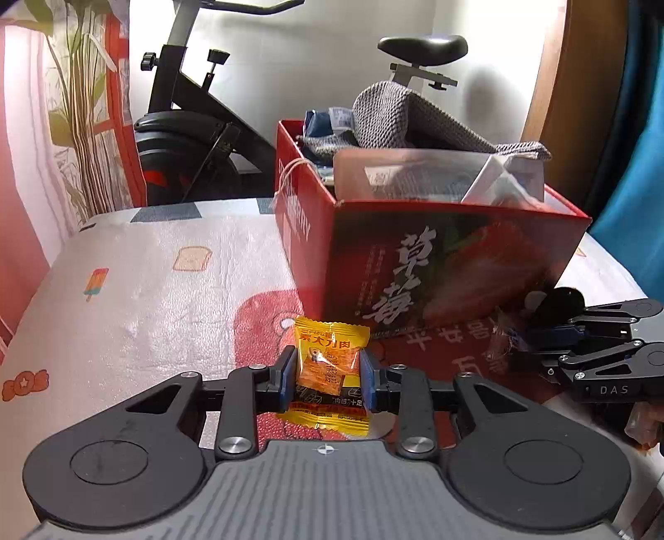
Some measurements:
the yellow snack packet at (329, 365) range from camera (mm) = 145
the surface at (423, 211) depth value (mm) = 178
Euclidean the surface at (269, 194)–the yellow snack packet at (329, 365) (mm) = 772
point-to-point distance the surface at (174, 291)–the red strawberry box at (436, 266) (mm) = 237
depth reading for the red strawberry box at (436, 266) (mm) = 212
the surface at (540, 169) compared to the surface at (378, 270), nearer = surface at (378, 270)
